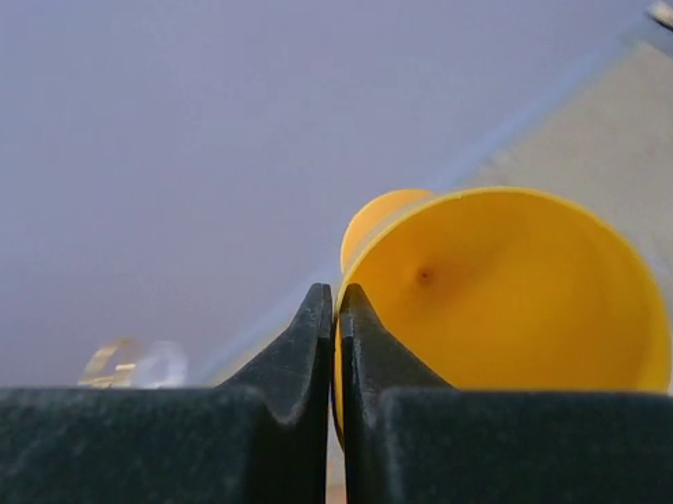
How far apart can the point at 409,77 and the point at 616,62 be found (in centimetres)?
23.8

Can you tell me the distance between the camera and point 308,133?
2.190 ft

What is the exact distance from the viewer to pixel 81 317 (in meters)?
0.801

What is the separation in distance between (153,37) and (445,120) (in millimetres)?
364

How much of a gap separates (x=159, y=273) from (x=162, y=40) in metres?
0.342

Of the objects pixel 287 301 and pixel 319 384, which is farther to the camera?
pixel 287 301

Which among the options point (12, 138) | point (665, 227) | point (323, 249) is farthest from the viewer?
point (323, 249)

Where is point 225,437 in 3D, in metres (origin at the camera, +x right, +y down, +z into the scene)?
(-0.007, 0.012, 0.034)

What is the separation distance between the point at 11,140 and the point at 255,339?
0.437 meters

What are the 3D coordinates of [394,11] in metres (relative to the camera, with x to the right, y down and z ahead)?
(0.064, -0.266, 0.585)

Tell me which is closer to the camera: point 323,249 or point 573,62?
point 573,62

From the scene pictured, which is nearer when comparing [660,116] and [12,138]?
[660,116]

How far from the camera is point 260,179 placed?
69.9 centimetres

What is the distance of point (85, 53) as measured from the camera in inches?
21.64

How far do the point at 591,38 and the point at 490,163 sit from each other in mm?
198

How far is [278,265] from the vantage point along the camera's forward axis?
809 millimetres

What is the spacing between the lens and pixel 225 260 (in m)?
0.780

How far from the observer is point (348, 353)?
9.8 centimetres

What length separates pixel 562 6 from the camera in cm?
61.7

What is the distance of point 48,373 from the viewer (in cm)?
86.9

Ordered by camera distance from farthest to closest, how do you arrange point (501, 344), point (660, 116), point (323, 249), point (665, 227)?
point (323, 249) → point (660, 116) → point (665, 227) → point (501, 344)

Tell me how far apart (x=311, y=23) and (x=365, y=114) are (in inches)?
5.26

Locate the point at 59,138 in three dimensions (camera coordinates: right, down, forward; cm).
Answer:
(-31.5, -12.9, 60.6)
